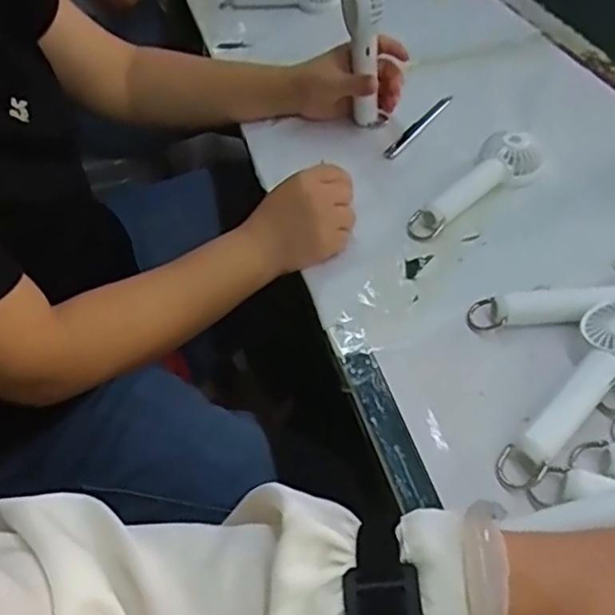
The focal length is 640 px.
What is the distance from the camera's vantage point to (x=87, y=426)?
616mm

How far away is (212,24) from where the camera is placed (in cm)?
91.1

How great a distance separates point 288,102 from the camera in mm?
681

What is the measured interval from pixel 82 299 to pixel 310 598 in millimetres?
287

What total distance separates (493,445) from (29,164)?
394mm

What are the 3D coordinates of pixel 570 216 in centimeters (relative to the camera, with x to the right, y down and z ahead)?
(23.5, -8.1, 57.2)

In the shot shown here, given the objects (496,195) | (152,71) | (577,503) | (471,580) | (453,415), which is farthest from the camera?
(152,71)

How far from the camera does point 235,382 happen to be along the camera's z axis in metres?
1.048

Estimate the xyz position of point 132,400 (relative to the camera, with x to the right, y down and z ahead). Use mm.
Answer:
(-171, 91, 627)

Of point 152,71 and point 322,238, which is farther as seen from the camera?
point 152,71

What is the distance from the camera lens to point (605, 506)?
1.137 ft

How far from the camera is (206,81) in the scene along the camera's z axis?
66.3cm

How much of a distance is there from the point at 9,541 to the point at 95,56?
1.793 feet

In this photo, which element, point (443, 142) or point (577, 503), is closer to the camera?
point (577, 503)

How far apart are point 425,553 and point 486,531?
33mm

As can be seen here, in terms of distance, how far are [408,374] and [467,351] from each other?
0.162ft

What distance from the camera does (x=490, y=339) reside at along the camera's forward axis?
0.481 metres

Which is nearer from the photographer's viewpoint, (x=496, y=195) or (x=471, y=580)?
(x=471, y=580)

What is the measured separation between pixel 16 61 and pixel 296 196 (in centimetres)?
30.4

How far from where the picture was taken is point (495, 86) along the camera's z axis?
72.6cm

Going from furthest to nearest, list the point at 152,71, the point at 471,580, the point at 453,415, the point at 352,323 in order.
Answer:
the point at 152,71, the point at 352,323, the point at 453,415, the point at 471,580

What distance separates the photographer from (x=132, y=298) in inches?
18.80

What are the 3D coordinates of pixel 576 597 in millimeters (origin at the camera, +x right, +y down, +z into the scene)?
(116, 125, 276)
